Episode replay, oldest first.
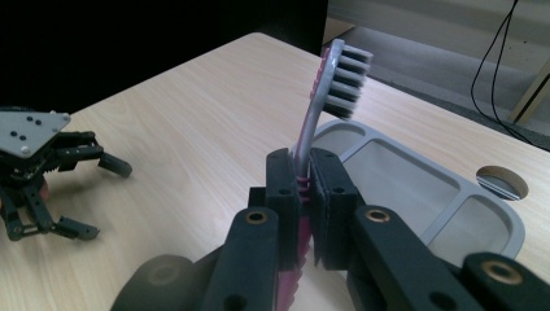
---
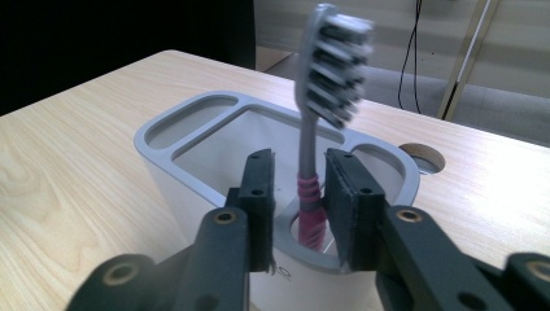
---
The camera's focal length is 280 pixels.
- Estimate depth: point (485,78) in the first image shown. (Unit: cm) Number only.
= 136.0
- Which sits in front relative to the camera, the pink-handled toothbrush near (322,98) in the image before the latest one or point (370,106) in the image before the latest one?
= pink-handled toothbrush near (322,98) in the image before the latest one
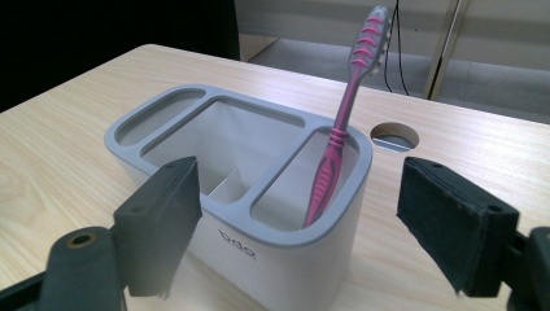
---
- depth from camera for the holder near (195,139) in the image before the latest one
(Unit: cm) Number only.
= 15.9
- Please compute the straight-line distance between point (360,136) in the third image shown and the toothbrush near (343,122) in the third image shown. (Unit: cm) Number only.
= 1.1
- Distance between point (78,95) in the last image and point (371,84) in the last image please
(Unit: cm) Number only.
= 146.1
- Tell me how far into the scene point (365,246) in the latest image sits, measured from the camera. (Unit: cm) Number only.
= 21.8
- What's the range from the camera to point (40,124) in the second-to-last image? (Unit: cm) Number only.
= 41.6
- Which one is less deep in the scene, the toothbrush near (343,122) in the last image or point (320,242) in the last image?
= point (320,242) in the last image
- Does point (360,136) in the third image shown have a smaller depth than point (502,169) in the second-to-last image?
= yes
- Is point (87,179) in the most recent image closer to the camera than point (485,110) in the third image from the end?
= yes
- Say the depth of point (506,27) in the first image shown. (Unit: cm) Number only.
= 113.1
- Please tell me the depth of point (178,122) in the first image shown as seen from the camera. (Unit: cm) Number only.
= 45.2
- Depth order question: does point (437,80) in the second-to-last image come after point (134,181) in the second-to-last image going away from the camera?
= yes
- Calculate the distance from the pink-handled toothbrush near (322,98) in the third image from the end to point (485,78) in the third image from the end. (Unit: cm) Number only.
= 165.6
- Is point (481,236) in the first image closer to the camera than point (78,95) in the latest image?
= yes
